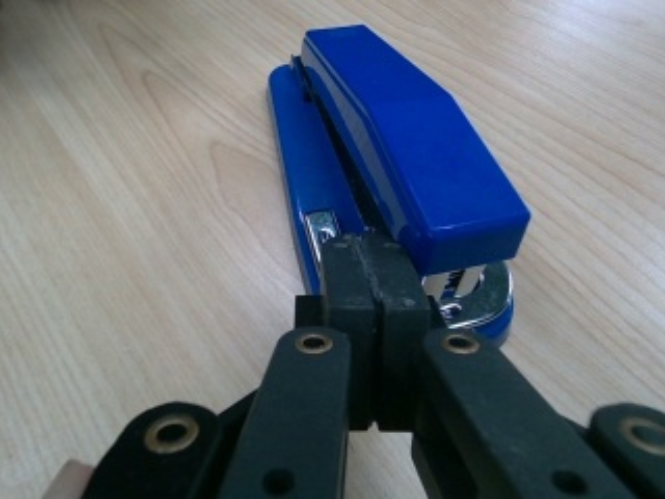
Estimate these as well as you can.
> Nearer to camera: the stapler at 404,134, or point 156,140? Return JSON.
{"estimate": "stapler at 404,134"}
